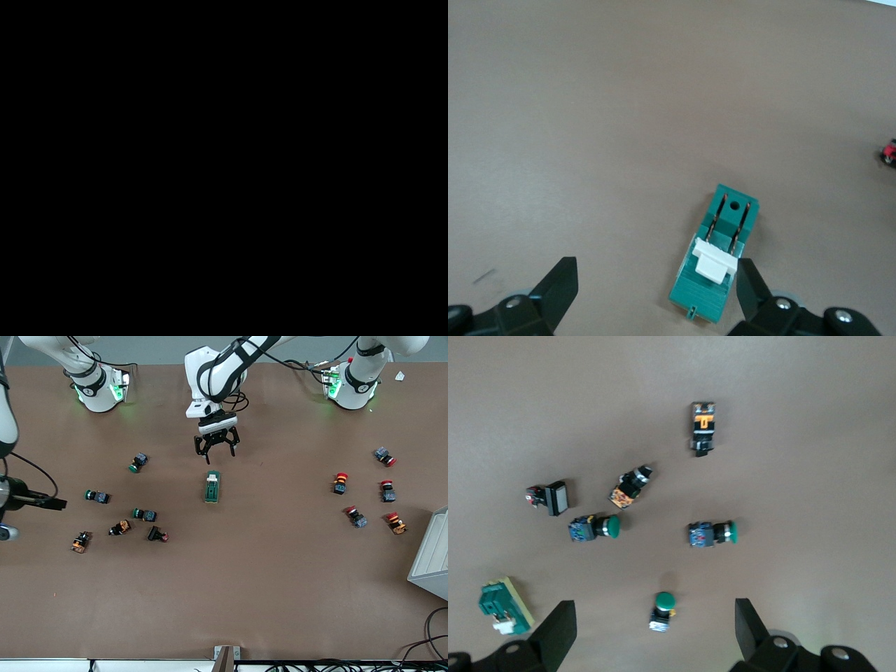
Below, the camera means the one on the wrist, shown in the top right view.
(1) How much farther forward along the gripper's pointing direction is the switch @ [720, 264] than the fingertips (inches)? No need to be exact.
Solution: 2
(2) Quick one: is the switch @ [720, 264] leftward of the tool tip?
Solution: No.
